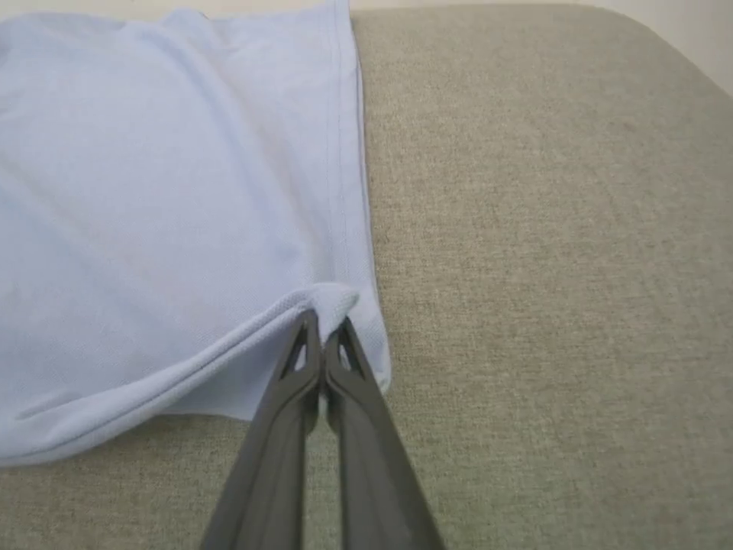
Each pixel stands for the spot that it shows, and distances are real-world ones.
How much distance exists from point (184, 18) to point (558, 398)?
1.233 ft

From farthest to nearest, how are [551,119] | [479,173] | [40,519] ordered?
[551,119] → [479,173] → [40,519]

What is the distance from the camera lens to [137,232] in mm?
170

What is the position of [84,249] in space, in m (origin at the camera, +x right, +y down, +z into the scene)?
(-0.130, -0.012, 0.159)

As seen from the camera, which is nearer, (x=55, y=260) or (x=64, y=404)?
(x=64, y=404)

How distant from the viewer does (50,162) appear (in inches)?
7.51

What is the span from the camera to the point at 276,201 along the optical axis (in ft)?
0.58

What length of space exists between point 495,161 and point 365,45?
16.0 centimetres

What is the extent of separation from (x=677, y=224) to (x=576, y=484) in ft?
0.46

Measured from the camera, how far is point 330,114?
221 mm

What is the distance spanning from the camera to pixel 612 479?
5.44 inches

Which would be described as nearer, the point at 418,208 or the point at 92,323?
the point at 92,323

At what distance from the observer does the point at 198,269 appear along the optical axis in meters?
0.16

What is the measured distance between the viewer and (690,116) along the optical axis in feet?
0.84

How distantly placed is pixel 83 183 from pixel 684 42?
739 mm

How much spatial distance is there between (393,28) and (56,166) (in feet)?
0.91

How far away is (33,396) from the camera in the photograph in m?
0.13

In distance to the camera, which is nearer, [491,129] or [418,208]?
[418,208]

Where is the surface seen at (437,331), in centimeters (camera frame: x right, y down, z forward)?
(2.9, 2.3, 16.0)

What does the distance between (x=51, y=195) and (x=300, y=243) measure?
13.9cm

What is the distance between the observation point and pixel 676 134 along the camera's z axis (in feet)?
0.80

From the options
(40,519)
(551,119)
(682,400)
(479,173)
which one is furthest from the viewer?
(551,119)

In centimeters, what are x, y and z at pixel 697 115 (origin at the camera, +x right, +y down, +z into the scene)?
(21.3, -10.3, 25.7)
